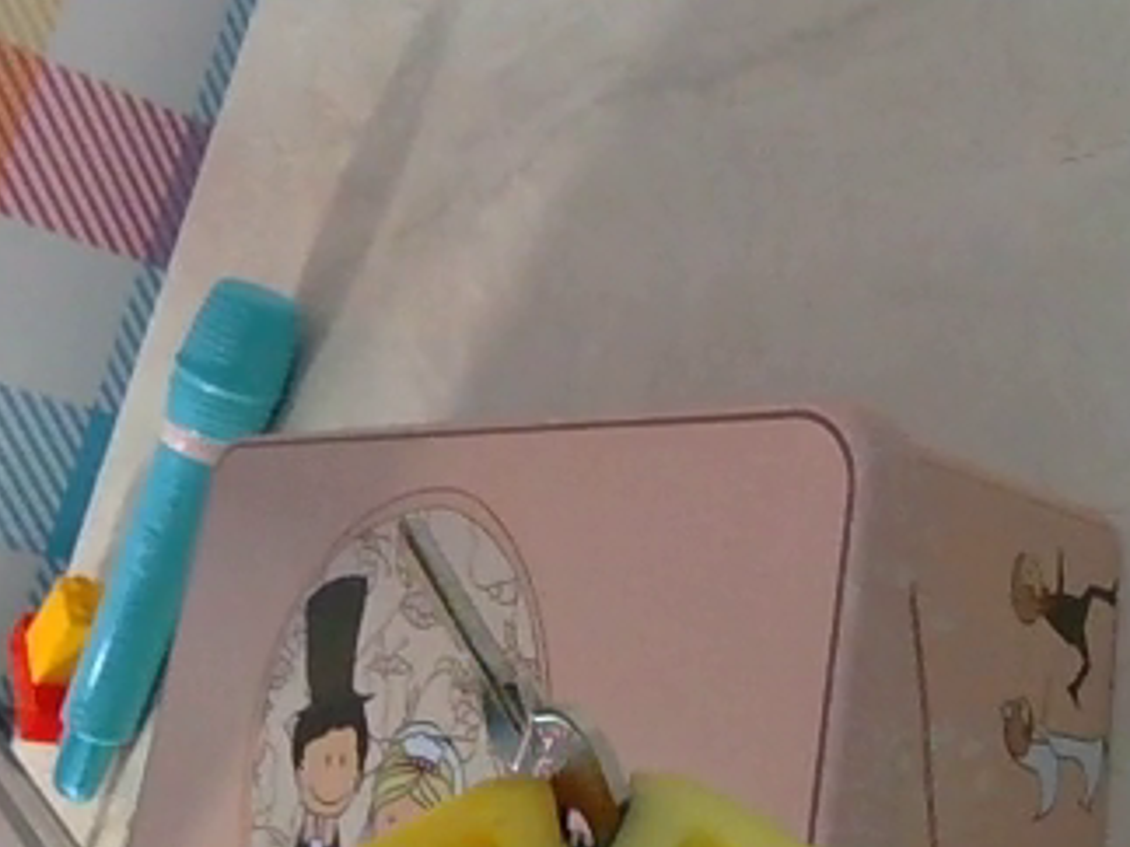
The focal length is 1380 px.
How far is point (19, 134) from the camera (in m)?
0.731
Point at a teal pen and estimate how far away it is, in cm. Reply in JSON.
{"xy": [243, 341], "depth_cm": 54.7}
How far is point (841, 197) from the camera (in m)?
0.362
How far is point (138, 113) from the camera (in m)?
0.768
